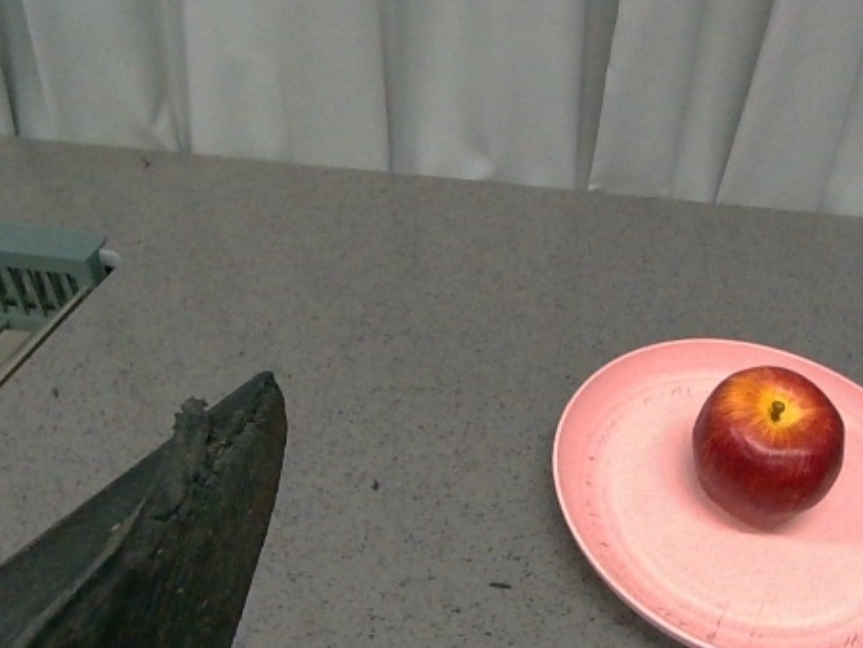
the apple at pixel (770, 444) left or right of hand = Right
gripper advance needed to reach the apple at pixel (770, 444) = 0.211 m
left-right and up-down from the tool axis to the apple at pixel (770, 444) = Right by 0.115 m / down by 0.208 m
